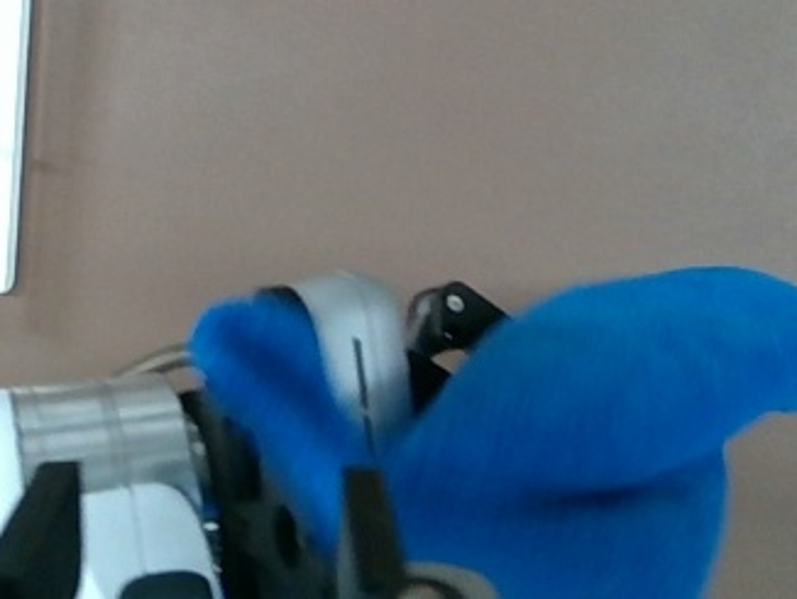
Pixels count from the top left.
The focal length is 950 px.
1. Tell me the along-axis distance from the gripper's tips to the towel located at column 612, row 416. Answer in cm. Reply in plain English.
In the pointing direction, the distance still to close between the jaws and the towel located at column 612, row 416 is 6.1 centimetres.
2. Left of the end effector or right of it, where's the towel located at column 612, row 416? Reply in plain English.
From the hand's current position, the towel located at column 612, row 416 is to the right.
